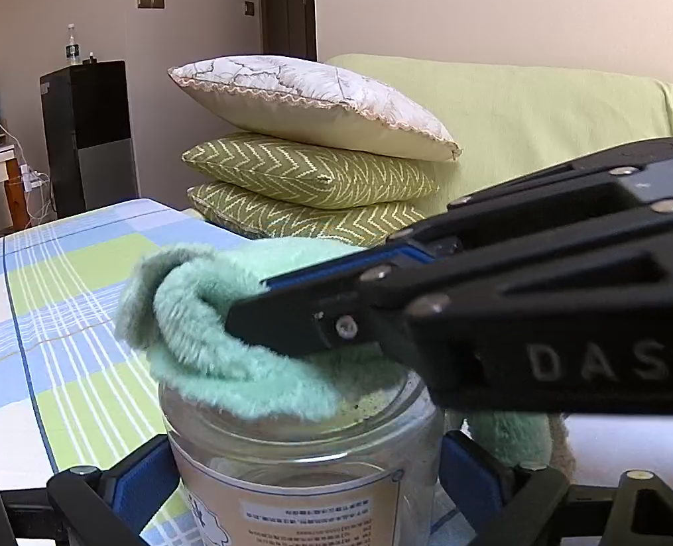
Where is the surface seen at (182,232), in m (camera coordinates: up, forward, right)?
(0.049, 0.555, -0.177)

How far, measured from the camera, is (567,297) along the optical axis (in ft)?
0.203

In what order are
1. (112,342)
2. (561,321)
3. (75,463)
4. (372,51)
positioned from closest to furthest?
1. (561,321)
2. (75,463)
3. (112,342)
4. (372,51)

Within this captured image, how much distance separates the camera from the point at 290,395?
4.45 inches

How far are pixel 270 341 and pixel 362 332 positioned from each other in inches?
1.08

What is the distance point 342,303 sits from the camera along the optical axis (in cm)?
10.9

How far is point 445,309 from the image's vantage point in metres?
0.075

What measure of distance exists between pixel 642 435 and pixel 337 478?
0.208 metres

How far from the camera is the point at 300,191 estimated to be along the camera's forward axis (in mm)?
805

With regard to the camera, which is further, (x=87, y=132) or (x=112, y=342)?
(x=87, y=132)

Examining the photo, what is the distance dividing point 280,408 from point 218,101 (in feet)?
2.796

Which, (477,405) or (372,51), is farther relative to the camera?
(372,51)

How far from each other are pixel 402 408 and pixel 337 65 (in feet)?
4.223

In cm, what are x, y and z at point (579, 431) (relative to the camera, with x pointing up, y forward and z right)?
(-7.9, 22.8, 12.9)

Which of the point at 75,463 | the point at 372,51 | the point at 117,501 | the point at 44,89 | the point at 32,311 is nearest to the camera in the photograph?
the point at 117,501

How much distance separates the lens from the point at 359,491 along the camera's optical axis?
0.106 metres

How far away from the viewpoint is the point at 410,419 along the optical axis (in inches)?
4.50

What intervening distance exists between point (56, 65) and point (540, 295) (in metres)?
2.812

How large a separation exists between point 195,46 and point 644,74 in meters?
2.069

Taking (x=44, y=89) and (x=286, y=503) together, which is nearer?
(x=286, y=503)

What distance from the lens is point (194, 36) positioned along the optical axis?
223.9cm

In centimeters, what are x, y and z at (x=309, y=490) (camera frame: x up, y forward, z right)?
(-4.8, 10.3, -0.6)

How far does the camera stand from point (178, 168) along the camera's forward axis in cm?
229.2
